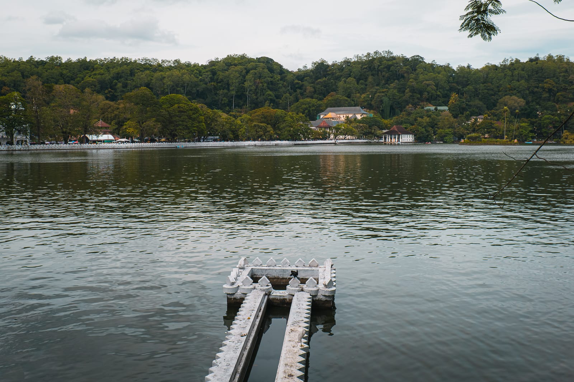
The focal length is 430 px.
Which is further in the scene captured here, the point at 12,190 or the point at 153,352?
the point at 12,190

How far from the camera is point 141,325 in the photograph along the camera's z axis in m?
10.4

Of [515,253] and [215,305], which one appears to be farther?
[515,253]

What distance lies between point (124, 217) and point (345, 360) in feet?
58.7

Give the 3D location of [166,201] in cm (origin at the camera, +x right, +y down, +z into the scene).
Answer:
(-810, 68, 2931)

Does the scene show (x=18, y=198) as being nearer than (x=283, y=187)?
Yes

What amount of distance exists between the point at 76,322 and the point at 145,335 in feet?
6.60

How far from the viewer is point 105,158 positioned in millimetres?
73500

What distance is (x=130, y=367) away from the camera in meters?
8.57

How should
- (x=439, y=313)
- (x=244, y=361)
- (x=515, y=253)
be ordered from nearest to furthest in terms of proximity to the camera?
(x=244, y=361) → (x=439, y=313) → (x=515, y=253)

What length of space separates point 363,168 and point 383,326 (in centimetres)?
4594

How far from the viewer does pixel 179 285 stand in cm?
1306

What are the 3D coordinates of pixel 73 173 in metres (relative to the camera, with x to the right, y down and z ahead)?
(-23.02, -1.86, 46.81)

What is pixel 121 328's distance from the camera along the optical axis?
10.2m

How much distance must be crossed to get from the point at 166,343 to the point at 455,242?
1289 cm

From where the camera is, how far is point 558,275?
1378 centimetres

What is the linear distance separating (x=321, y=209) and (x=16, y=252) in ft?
50.6

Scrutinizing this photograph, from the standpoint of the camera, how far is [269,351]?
955 cm

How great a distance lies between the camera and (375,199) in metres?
29.4

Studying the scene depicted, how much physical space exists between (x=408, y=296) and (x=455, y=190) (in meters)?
24.2

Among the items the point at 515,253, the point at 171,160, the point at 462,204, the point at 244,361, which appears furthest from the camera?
the point at 171,160

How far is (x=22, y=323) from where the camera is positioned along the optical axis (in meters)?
10.4

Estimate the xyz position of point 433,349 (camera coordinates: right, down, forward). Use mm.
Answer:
(3134, 3398, 9266)
